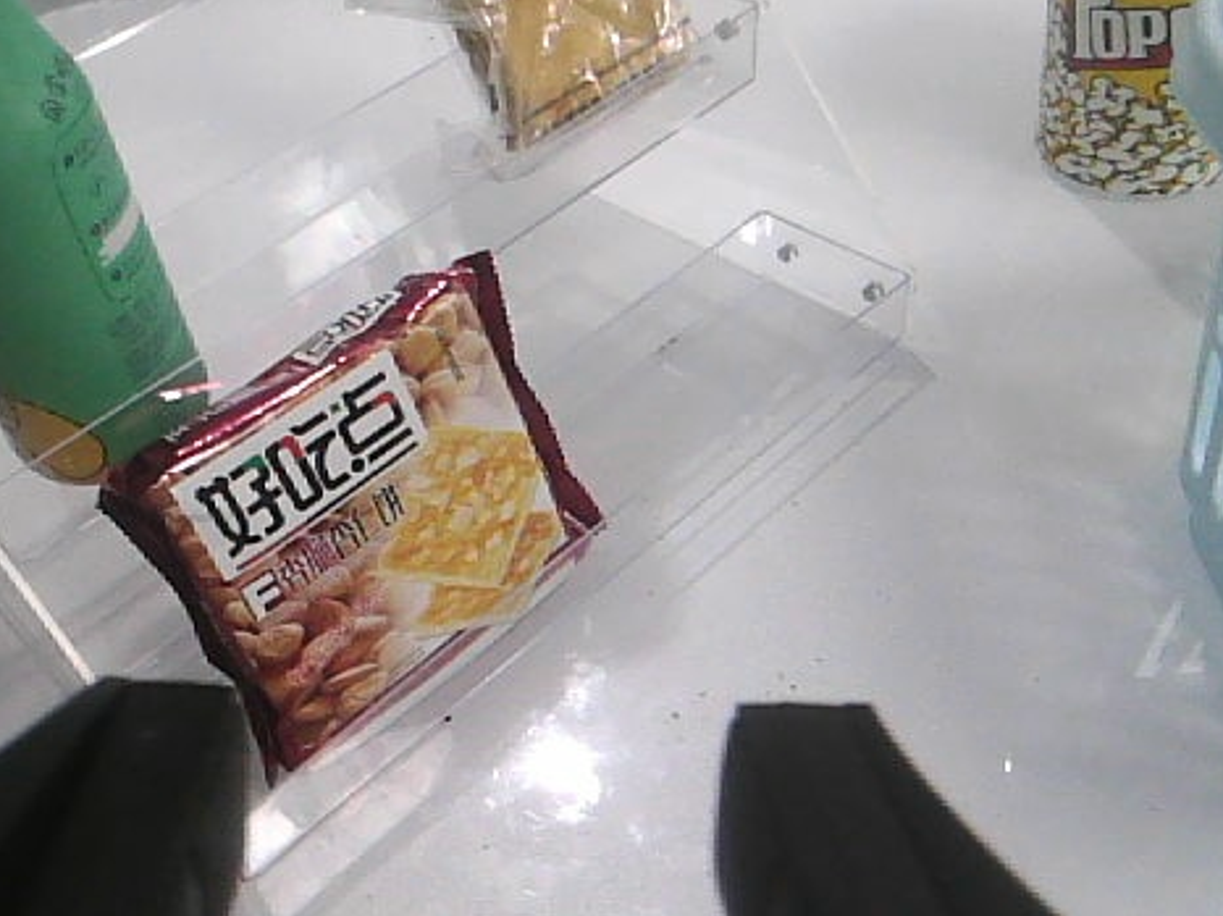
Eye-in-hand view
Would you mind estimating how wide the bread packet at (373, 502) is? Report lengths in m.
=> My estimate is 0.136 meters.
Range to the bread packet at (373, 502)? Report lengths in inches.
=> 16.0 inches or so.
